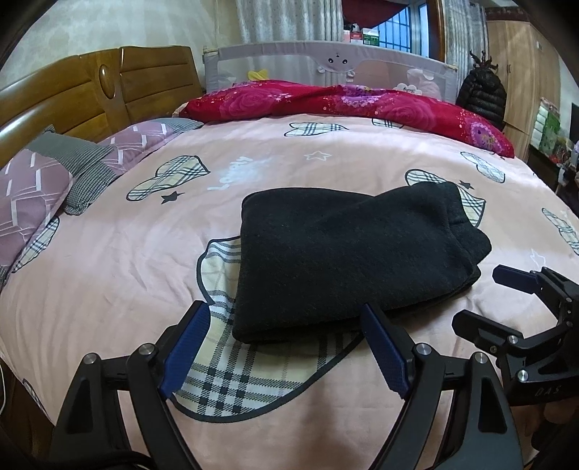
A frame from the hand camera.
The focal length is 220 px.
Say the depth of the red floral quilt at pixel (362, 105). No need to be exact. Answer in a sentence.
The red floral quilt at pixel (362, 105) sits about 71 cm away.
i need the depth for the pink bedspread at pixel (108, 270)
No need to be exact. Answer in a sentence.
That's 22 cm.
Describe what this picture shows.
A folded dark garment lies on a bed with a patterned pale sheet, with black robotic grippers reaching in from the bottom and right edges.
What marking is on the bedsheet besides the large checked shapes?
It has small star shapes printed on it.
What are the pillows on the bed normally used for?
Resting the head while sleeping
